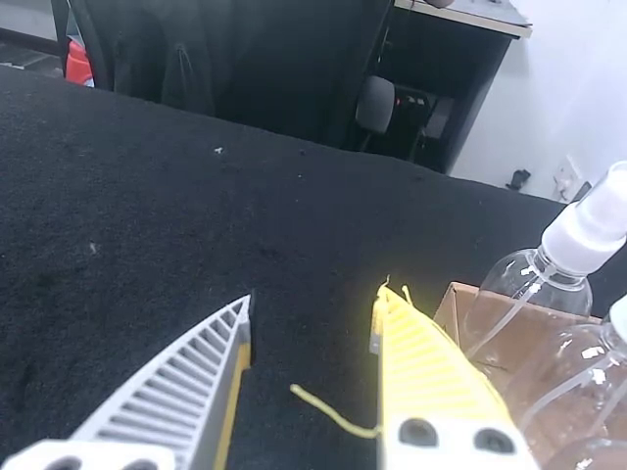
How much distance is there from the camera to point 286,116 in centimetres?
72.0

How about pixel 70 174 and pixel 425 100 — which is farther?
pixel 425 100

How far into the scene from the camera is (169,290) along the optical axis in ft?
1.09

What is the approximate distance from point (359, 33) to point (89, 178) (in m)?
0.42

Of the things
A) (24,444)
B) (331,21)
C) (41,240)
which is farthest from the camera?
(331,21)

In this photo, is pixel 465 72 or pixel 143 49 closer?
pixel 143 49

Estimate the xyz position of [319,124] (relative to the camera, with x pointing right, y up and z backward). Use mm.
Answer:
(29, 172, -735)

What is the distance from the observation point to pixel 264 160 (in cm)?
50.1

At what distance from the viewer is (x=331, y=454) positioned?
0.26 metres

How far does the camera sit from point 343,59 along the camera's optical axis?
0.66m

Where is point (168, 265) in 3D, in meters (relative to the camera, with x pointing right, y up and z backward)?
(-0.105, -0.029, -0.351)

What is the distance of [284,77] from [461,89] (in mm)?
1189

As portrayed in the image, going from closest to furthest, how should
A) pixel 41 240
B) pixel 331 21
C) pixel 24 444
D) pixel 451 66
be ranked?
pixel 24 444 < pixel 41 240 < pixel 331 21 < pixel 451 66

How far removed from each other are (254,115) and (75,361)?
0.52 m

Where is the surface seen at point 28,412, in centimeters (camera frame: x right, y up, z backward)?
(-14.9, -10.0, -24.3)

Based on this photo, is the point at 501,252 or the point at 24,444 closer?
the point at 24,444

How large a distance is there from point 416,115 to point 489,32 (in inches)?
13.84

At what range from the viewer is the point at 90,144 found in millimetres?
464

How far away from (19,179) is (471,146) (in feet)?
5.74

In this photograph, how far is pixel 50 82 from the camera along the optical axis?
552 mm

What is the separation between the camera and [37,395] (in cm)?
25.2

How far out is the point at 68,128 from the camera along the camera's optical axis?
48.0 cm

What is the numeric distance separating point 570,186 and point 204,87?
147.3cm
